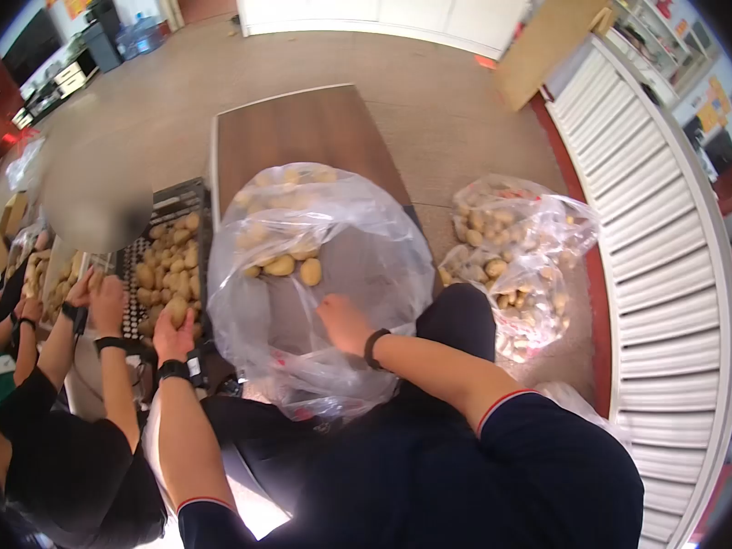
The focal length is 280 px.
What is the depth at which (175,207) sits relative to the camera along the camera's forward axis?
2.533 feet

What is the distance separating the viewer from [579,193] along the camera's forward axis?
3.821ft

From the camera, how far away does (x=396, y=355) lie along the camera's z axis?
466 millimetres

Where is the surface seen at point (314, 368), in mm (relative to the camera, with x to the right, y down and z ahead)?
(-107, 196, 559)

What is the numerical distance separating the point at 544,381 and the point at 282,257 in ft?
3.615

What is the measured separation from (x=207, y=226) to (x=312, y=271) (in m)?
0.428

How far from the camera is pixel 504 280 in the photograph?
89.8cm

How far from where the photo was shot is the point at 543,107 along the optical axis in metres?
1.377

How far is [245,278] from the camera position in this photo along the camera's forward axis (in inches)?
23.39

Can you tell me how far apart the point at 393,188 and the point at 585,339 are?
1.191 metres

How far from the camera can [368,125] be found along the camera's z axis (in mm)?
813

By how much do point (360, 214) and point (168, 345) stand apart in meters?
0.454

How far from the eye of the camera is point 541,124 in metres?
1.419

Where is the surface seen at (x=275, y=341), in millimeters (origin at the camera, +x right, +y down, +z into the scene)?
(-203, 151, 595)

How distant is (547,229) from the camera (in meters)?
0.832

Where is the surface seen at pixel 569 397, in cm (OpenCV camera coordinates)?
(78.1, 46.4, 79.1)

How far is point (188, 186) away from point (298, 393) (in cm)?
70.2
